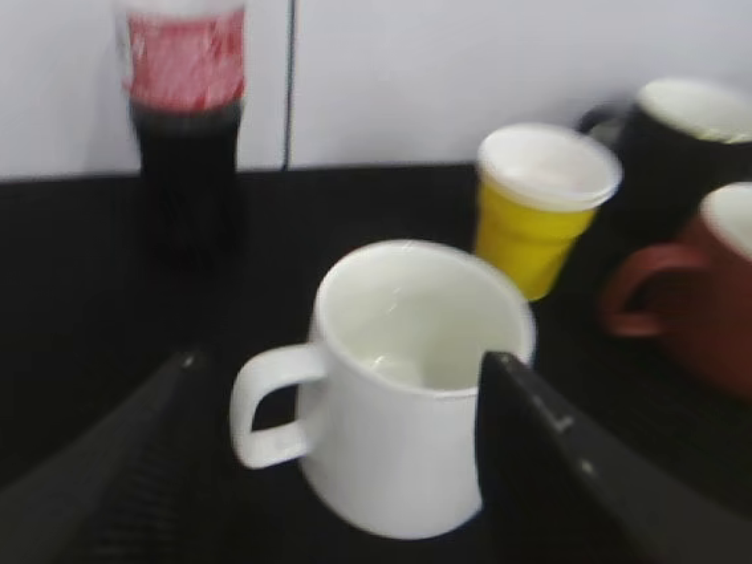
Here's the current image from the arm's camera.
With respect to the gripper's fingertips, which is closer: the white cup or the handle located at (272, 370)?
the handle
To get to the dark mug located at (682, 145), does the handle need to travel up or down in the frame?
up
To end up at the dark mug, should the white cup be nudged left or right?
right
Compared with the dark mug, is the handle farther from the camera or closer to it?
closer
